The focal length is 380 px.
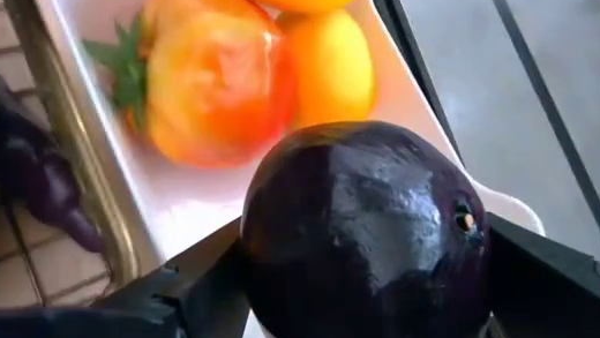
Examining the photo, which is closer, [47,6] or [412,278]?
[412,278]

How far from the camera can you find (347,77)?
7.09 inches

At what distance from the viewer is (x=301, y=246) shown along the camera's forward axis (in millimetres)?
73

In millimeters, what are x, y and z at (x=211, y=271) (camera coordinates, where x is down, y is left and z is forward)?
(19, 17, 72)

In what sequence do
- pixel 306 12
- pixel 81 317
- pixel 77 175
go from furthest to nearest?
pixel 77 175 → pixel 306 12 → pixel 81 317

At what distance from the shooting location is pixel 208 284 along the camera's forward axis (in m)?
0.070

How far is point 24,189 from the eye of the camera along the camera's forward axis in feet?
0.601

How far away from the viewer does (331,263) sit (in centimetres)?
7.1

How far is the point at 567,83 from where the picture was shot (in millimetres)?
1451

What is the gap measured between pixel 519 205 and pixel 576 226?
137.9cm

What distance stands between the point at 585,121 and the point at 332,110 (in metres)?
1.665

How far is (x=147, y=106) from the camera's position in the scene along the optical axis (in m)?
0.155

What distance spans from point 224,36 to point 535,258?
0.129 metres

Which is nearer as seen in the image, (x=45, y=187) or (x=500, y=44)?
(x=45, y=187)

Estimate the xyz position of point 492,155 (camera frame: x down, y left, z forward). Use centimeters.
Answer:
(-4.8, -66.5, 124.9)

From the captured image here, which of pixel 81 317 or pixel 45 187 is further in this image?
pixel 45 187

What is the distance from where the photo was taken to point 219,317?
0.076m

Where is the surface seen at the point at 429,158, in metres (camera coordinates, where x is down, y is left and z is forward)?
(-0.002, -0.029, 0.081)

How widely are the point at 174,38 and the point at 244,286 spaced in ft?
0.339

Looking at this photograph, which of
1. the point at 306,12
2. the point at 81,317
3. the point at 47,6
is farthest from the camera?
the point at 306,12

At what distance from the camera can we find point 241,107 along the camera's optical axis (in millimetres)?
148

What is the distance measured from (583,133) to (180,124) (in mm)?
1687
